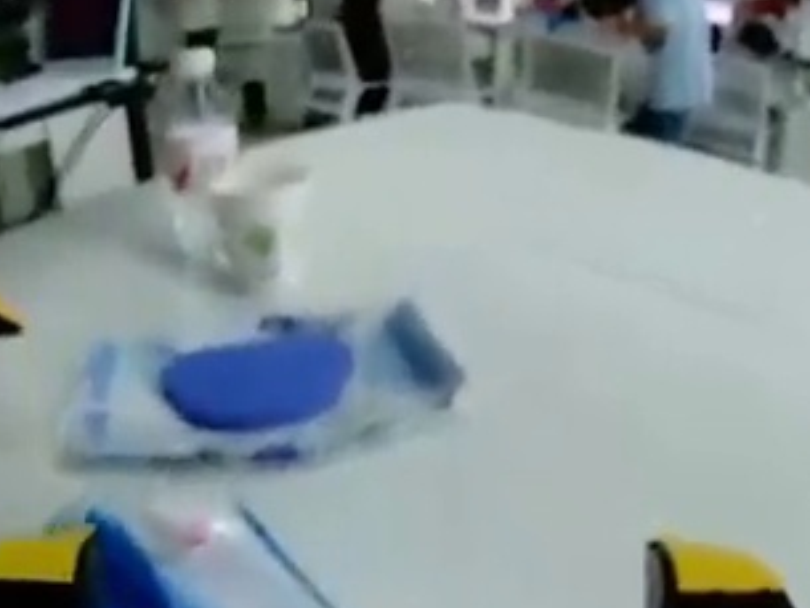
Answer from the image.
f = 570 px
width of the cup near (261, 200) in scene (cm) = 6.1
